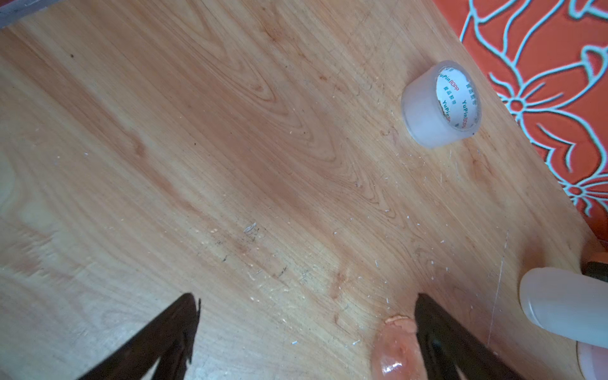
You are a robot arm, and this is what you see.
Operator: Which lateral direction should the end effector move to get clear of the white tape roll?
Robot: left
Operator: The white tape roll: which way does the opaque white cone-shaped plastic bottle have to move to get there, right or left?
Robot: left
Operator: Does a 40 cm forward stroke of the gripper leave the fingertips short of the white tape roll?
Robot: nope
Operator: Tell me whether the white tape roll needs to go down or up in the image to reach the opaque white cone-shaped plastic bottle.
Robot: down
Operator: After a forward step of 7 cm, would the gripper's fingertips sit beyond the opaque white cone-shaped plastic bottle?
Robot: nope
